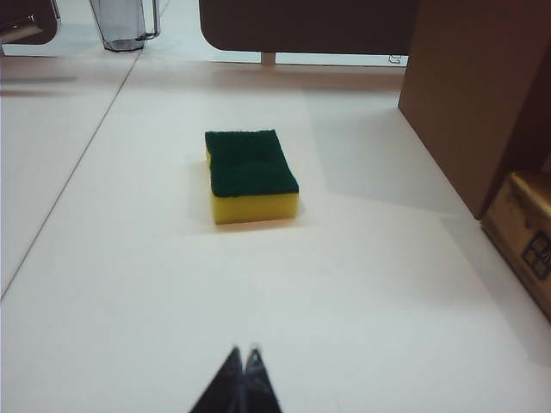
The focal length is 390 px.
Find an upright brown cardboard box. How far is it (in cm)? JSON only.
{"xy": [478, 95], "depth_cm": 33.1}
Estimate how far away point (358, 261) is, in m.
0.291
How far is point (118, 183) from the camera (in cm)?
34.9
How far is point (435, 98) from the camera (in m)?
0.412
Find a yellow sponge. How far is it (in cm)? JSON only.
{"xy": [251, 176], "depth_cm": 32.1}
